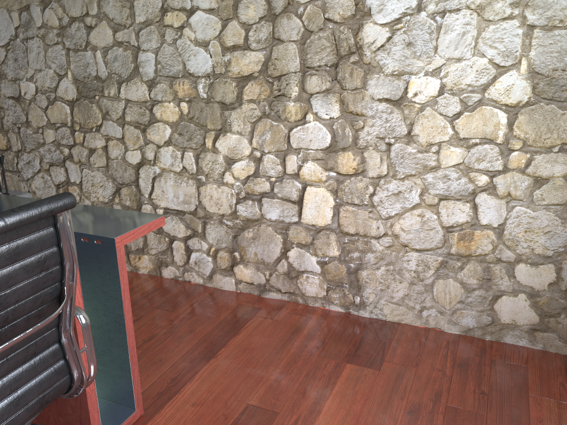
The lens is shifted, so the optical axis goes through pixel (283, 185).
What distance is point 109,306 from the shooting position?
5.76 ft

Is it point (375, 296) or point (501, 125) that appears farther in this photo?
point (375, 296)

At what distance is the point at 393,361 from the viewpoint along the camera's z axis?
216cm

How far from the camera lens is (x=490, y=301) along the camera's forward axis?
7.41ft

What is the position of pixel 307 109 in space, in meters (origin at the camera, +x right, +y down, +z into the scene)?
(0.12, -0.37, 2.40)

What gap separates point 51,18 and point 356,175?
2078 mm

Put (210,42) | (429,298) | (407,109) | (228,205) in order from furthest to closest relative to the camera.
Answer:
(228,205), (210,42), (429,298), (407,109)

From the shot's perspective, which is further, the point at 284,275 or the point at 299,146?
the point at 284,275

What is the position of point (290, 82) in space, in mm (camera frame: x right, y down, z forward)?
(37, -506, 2408)

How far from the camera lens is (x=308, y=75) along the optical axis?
2.36 m

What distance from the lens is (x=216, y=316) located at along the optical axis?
258 centimetres

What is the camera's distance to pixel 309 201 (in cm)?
252

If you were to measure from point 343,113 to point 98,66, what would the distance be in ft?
5.03

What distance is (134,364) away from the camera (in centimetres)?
181

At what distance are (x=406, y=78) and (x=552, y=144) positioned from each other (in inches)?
25.9

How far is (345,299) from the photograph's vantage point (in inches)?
101

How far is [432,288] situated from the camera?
236 cm

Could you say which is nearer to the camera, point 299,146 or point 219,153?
point 299,146

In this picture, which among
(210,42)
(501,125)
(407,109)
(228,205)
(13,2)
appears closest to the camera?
(501,125)

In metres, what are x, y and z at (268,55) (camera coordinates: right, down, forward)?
(-0.08, -0.65, 2.43)

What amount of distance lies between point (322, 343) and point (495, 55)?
1482mm

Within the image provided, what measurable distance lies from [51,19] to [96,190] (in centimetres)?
106

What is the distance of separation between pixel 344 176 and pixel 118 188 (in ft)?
4.87
